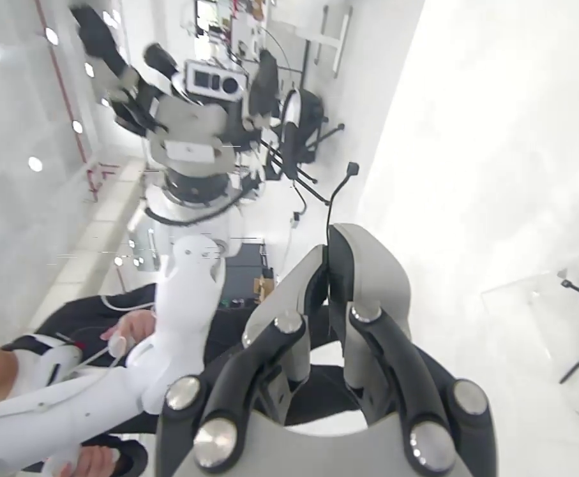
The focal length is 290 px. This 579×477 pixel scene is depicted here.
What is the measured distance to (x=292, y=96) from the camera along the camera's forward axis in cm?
268.1

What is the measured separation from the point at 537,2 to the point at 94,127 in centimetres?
690.5

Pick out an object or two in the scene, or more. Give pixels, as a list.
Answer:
- zip tie (353, 169)

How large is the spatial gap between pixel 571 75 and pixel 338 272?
217mm

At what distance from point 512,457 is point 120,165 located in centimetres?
698.1

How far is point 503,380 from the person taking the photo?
20.5 centimetres

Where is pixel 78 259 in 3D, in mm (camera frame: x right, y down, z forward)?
(-3459, 356, 5288)

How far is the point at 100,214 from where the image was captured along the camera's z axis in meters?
5.713

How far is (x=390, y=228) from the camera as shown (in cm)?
37.4

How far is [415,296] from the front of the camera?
0.316 metres

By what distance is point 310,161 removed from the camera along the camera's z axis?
2669 mm

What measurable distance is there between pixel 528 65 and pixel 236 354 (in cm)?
28.2

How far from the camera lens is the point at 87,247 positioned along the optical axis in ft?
17.709

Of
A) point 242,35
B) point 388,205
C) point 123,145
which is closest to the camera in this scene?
point 388,205

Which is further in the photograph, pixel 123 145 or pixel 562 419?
pixel 123 145

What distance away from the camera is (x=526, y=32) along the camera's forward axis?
19.9 cm

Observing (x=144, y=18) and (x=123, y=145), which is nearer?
(x=144, y=18)

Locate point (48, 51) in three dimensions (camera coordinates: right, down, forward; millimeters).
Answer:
(-3728, -2954, 5097)
